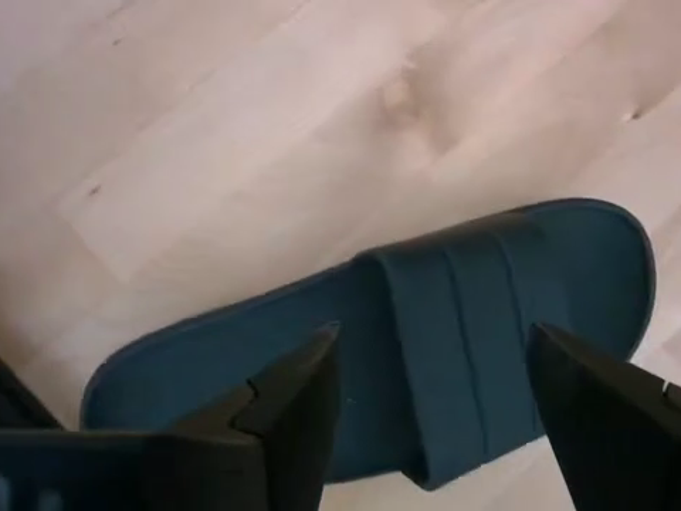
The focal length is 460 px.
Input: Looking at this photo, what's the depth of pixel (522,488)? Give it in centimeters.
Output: 22.0 cm
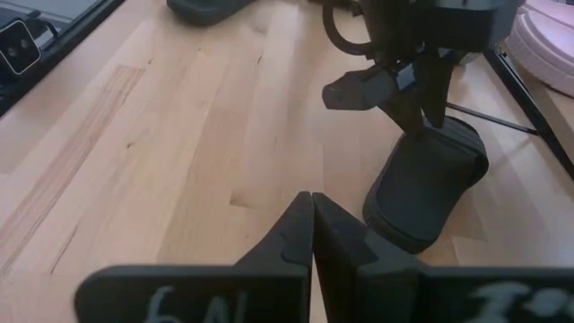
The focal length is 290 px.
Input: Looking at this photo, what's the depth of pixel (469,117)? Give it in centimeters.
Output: 46.9 cm
